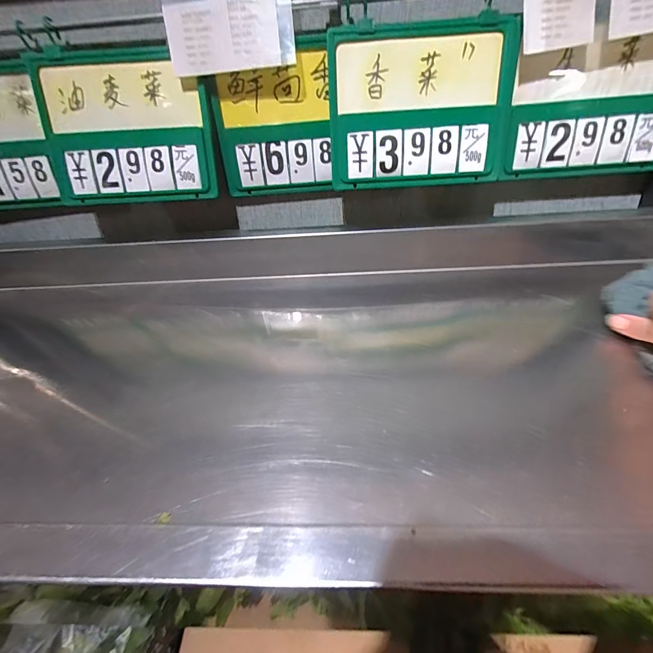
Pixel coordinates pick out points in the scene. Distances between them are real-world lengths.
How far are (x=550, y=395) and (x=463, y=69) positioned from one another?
2.512 ft

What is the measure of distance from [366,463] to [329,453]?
116 mm

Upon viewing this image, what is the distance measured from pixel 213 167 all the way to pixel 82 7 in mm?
221

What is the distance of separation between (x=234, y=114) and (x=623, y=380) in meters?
0.546

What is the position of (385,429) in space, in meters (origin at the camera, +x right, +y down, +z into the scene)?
(0.177, 0.309, 1.024)

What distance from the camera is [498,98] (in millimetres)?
416

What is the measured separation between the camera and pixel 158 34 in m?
0.434

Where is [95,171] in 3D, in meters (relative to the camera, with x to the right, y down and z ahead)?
(-0.304, -0.204, 0.449)

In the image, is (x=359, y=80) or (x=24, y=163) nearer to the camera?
(x=359, y=80)

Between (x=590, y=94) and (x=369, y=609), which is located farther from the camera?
(x=369, y=609)

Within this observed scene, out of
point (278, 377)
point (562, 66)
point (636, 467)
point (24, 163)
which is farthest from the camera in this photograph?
point (278, 377)

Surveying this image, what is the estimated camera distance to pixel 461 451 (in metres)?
0.951

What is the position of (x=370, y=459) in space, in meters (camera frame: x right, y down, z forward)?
(0.130, 0.396, 1.014)

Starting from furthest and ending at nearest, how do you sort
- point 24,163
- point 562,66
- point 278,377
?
1. point 278,377
2. point 24,163
3. point 562,66

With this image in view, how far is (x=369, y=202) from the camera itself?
50.1cm

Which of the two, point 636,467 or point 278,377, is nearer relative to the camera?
point 636,467

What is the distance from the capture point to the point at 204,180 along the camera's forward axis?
45.3 centimetres

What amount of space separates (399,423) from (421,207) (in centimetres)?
68.9

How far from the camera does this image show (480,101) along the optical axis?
41.7 centimetres

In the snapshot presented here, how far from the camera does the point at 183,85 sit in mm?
422

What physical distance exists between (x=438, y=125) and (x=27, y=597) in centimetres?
85.3

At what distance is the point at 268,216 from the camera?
1.693 ft

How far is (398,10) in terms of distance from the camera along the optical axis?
411 millimetres
